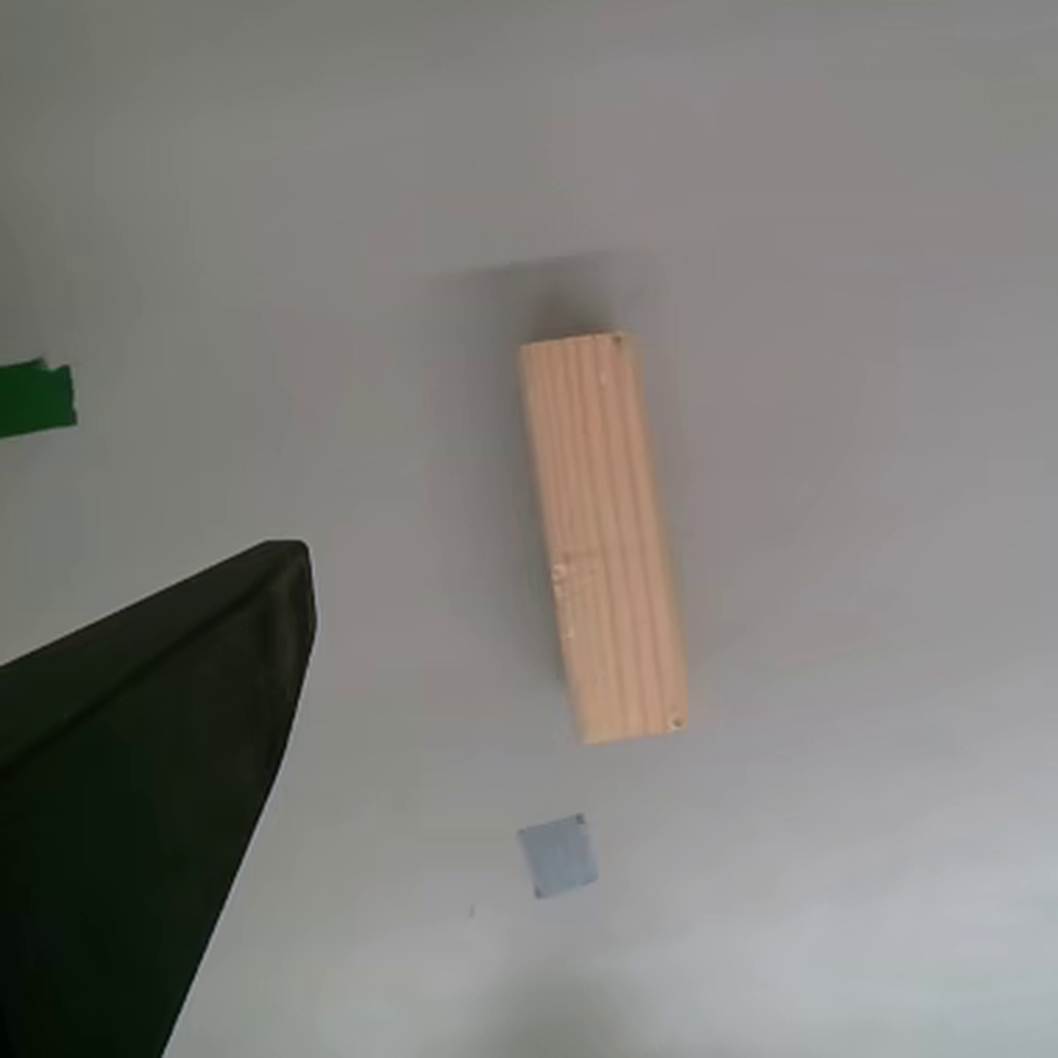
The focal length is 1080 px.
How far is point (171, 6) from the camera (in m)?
0.39
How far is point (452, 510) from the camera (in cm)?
38.7
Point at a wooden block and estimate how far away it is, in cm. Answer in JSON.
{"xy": [583, 382], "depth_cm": 32.8}
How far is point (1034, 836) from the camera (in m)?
0.39
